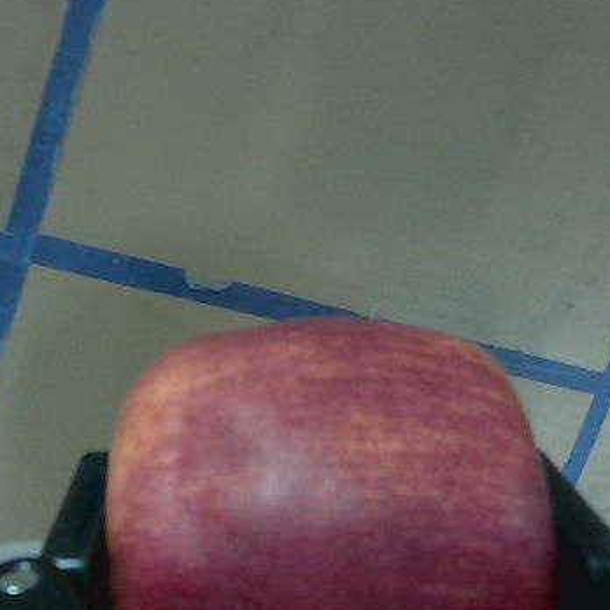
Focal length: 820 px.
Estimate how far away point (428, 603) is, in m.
0.110
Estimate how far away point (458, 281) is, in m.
0.304
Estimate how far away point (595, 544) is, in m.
0.118
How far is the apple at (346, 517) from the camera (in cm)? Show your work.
Physical span: about 6.6 cm
Edge pixels: (107, 517), (551, 517)
Span in the image = 551 - 107 = 444 px
Distance = focal length * physical span / span in the image = 820 * 6.6 / 444 = 12.2 cm
